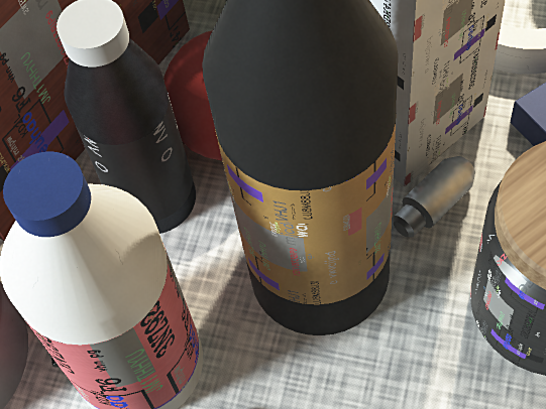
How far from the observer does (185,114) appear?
540 mm

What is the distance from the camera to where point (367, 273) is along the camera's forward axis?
1.585ft

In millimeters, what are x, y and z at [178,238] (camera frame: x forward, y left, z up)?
(563, 54, -19)

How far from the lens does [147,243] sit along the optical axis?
16.18 inches

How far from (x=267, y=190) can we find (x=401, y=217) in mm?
152

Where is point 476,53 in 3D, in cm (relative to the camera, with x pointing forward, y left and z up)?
(51.7, -10.6, 7.9)

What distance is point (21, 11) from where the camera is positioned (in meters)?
0.490

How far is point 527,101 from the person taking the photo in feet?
1.853

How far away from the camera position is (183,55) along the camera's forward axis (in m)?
0.547

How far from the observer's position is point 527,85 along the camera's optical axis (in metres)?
0.596

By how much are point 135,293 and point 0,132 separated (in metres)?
0.162

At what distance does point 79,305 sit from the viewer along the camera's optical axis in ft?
1.302

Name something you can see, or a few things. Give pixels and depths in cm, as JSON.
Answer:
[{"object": "plug", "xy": [434, 195], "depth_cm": 53.8}, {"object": "bottle", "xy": [124, 111], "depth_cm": 46.9}]
